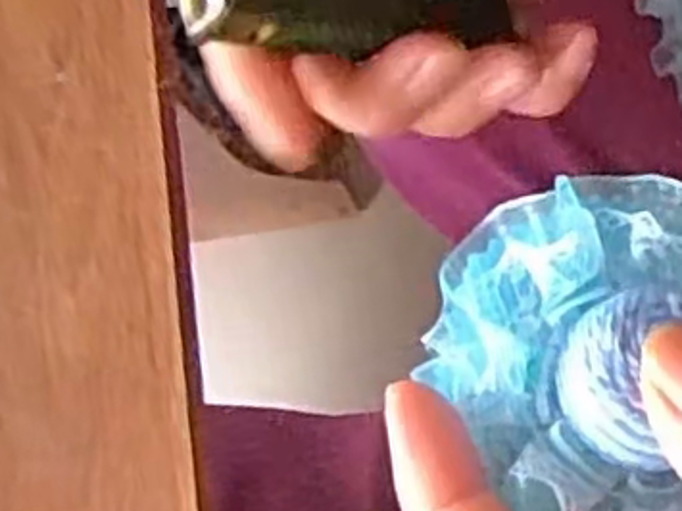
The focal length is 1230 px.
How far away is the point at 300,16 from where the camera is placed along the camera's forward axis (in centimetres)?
24.0

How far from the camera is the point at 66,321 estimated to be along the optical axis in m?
0.266

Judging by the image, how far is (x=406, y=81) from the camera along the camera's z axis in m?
0.253

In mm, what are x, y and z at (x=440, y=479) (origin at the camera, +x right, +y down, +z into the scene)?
(17, 38, 205)

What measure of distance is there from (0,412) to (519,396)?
0.364 feet

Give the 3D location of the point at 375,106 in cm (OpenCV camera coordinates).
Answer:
(0.7, -3.1, 25.7)

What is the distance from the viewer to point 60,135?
0.275m

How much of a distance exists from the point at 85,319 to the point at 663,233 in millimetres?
121

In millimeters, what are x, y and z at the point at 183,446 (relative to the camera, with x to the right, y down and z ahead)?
(-31, 39, 256)

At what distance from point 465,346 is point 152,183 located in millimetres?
87

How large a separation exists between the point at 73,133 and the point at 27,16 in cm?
2.9

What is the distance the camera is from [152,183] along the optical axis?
272 millimetres

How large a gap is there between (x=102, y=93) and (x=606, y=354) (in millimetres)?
129

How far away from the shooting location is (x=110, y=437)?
26.1 cm

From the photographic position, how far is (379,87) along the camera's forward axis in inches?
10.05

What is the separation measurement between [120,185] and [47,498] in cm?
6.6

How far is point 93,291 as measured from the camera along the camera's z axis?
268 mm

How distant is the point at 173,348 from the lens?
0.264 m
